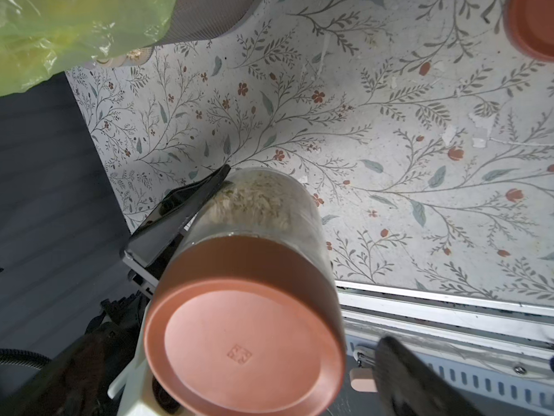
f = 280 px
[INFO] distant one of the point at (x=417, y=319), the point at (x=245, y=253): The point at (x=417, y=319)
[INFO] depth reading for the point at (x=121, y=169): 59.6 centimeters
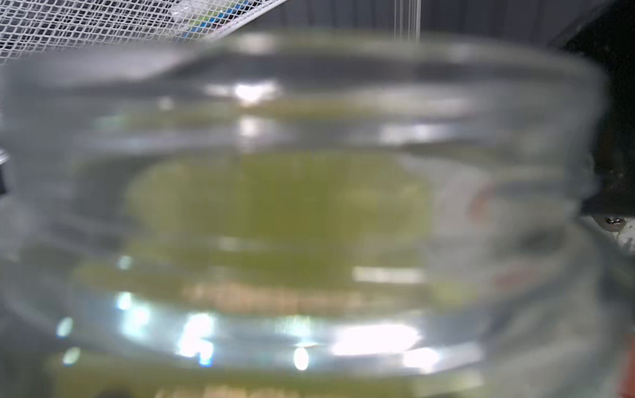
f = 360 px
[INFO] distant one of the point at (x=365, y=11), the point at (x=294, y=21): The point at (x=365, y=11)
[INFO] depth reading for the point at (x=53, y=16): 29.4 centimeters
